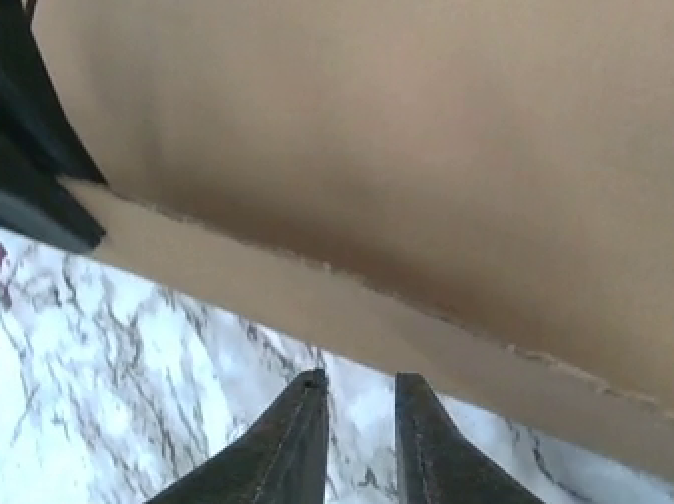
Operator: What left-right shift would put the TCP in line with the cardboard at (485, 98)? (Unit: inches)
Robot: 1.2 inches to the right
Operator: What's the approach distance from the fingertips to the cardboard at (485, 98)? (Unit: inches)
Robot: 3.6 inches
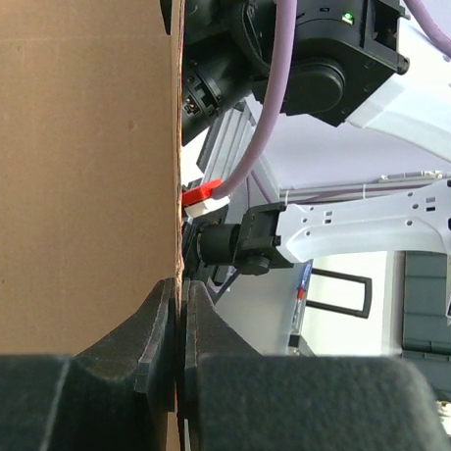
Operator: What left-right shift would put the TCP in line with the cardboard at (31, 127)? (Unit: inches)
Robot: 2.8 inches to the left
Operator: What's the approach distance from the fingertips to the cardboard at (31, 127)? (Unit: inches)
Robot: 3.0 inches
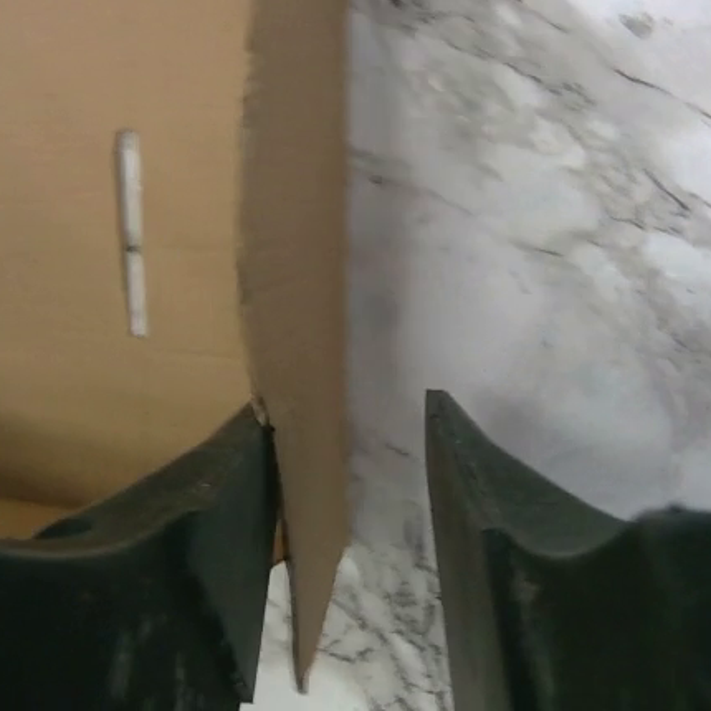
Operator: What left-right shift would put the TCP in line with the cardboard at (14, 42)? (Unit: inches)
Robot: 3.9 inches to the left
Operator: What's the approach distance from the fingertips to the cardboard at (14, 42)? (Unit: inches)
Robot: 4.0 inches
